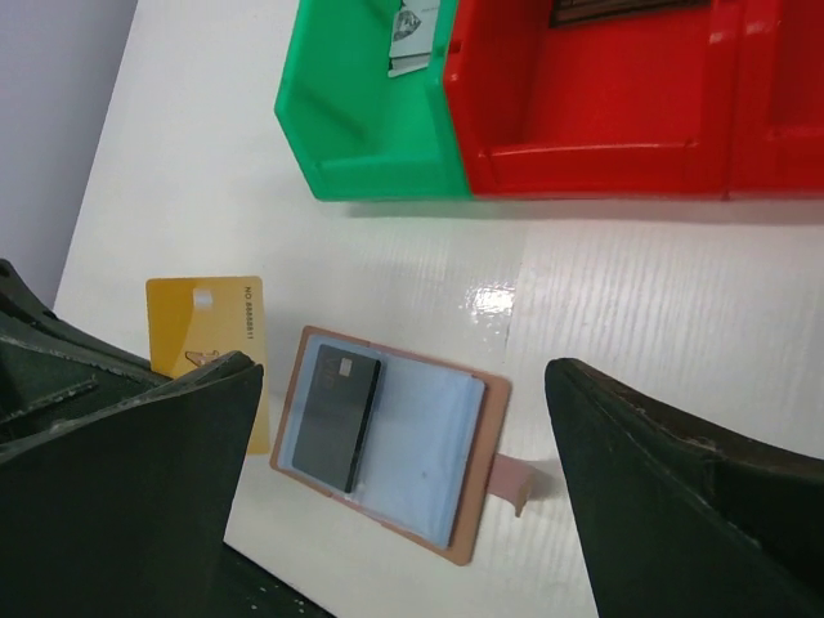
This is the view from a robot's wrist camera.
Question: Is the gold-tan card at pixel x=207, y=318 within a radius of 20 cm around the gripper fingertips?
Answer: yes

Question: Which one's nearer to the gripper jaws — the green bin at pixel x=370, y=135 or the black credit card at pixel x=344, y=379?
Answer: the black credit card

